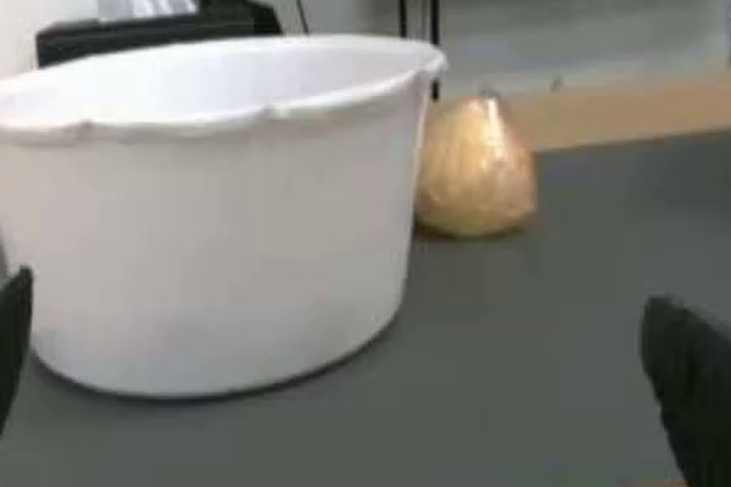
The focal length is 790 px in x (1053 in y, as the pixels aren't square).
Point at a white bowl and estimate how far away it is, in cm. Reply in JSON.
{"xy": [205, 201], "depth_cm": 28.8}
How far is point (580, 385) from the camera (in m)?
0.31
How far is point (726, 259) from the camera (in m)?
0.41
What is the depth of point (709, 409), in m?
0.11
